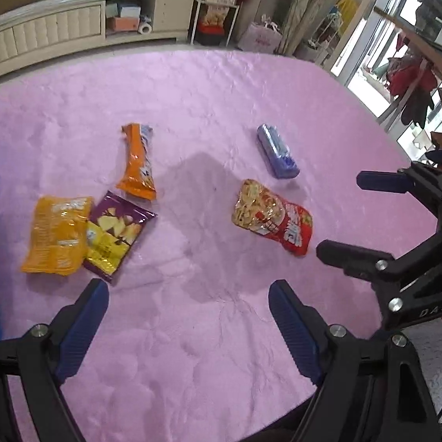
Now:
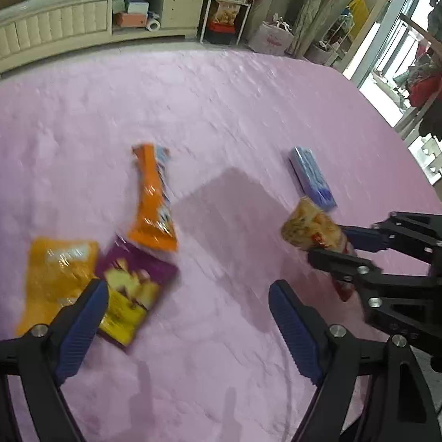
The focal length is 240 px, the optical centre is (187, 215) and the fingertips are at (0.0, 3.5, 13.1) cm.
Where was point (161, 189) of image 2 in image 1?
[143, 155]
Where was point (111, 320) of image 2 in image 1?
[100, 255]
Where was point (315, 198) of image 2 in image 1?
[277, 164]
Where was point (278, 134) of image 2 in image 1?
[248, 117]
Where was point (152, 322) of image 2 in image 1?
[134, 256]
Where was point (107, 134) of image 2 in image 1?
[102, 119]
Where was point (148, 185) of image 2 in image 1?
[133, 151]
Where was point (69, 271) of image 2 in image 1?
[68, 218]
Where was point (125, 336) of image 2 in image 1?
[110, 268]
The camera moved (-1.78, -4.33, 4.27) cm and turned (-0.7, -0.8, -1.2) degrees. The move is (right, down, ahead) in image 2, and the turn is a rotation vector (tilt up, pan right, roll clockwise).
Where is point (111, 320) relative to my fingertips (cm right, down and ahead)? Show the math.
Same point in image 1: (100, 255)
Lens distortion: too large to triangulate
Estimated depth: about 15.0 cm
Right of the camera: about -5.3 cm
Down from the camera: about 7.3 cm
From the fingertips = (right, down, depth) - fingertips = (-5.3, 7.3, 15.0) - (0.0, 3.5, 13.1) = (-5.3, 3.8, 1.9) cm
Between the fingers? no
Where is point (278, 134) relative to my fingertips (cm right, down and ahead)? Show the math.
Same point in image 1: (248, 117)
Lens distortion: too large to triangulate
Estimated depth: about 27.8 cm
Right of the camera: about 11.6 cm
Down from the camera: about -10.4 cm
From the fingertips = (right, down, depth) - fingertips = (11.6, -10.4, 27.8) - (0.0, 3.5, 13.1) = (11.6, -13.9, 14.7) cm
Between the fingers? no
